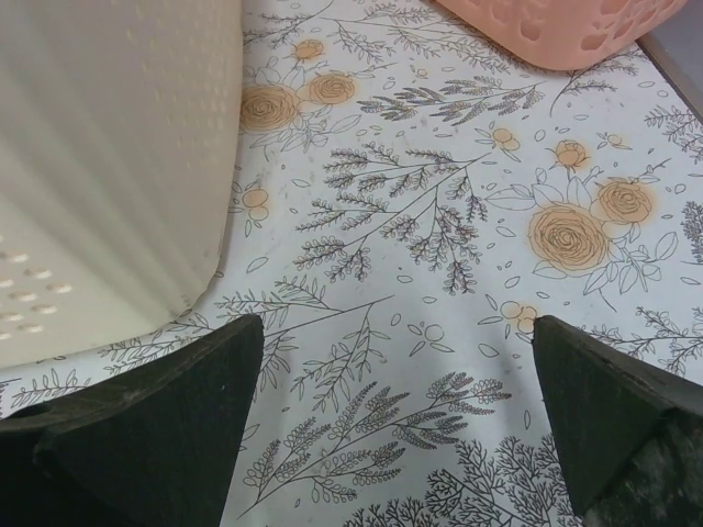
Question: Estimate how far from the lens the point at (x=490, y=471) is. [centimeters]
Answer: Roughly 17.5 cm.

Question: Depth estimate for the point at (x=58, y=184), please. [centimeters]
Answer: Roughly 12.7 cm.

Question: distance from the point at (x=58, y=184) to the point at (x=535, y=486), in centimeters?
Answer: Roughly 18.2 cm.

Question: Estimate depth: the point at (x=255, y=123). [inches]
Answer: Roughly 10.8 in.

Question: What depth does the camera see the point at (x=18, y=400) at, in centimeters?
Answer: Roughly 20.1 cm.

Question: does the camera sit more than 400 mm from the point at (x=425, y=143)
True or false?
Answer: False.

